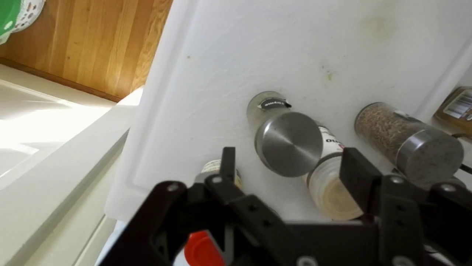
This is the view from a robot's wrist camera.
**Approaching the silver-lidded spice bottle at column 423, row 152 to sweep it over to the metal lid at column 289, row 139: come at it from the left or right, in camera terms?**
Right

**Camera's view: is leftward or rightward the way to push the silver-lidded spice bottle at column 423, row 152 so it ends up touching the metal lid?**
Leftward

